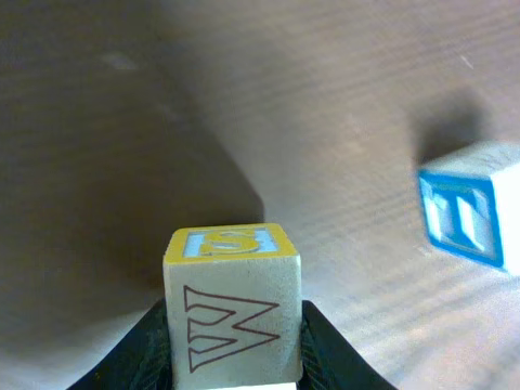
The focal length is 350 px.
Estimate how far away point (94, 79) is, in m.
0.091
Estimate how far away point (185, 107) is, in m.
0.099
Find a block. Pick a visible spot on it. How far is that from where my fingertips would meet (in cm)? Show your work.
Where the fingertips would meet: pixel (230, 319), depth: about 9.5 cm
Block: pixel (232, 264), depth: about 7.8 cm
Ahead = object depth - fingertip depth = 7.8 - 9.5 = -1.7 cm
Right of the fingertips: about 0.1 cm
Down from the fingertips: about -1.8 cm
Total distance = sqrt(ahead^2 + right^2 + down^2) = sqrt((-1.7)^2 + 0.1^2 + (-1.8)^2) = 2.5 cm
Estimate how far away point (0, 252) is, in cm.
9.0
